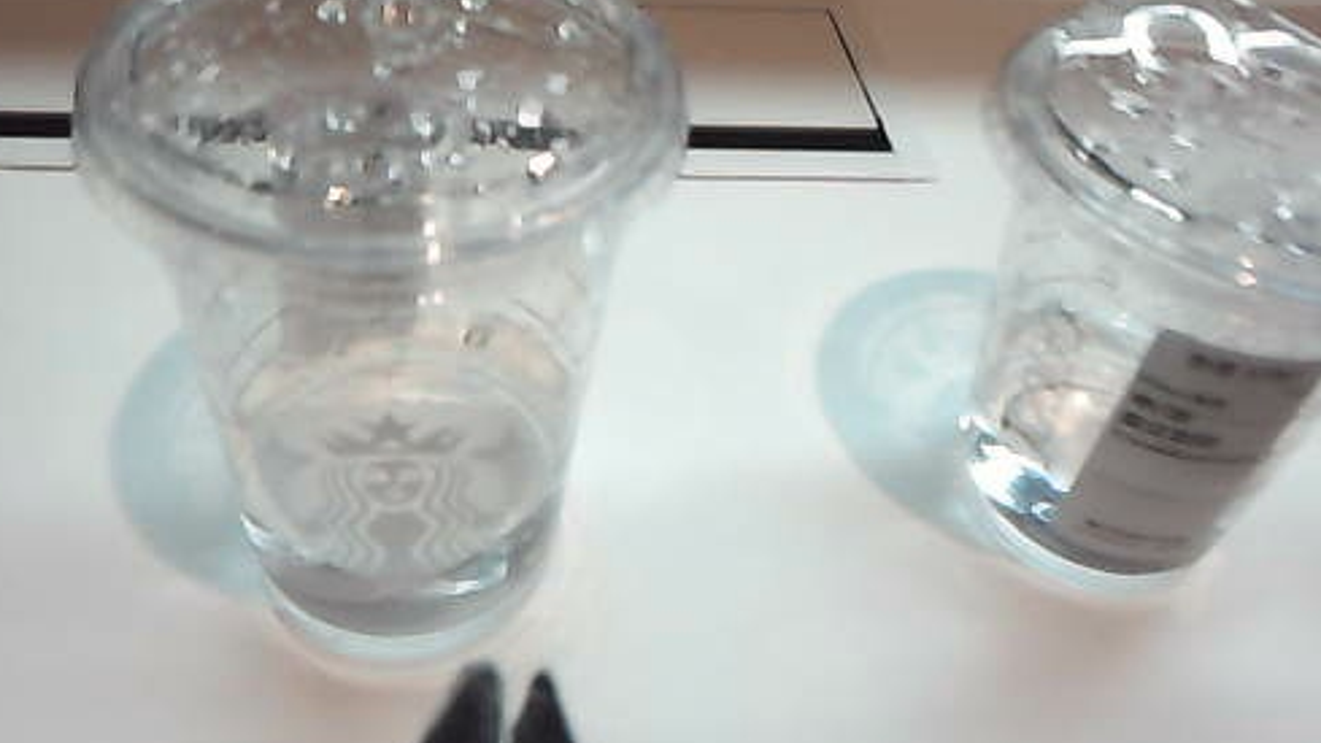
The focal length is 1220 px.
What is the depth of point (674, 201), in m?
0.38
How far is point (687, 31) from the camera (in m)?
0.47
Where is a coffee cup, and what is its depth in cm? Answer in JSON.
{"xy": [384, 268], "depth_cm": 17.5}
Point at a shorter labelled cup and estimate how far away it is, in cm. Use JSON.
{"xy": [1203, 290], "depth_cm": 21.6}
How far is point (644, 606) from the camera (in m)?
0.27
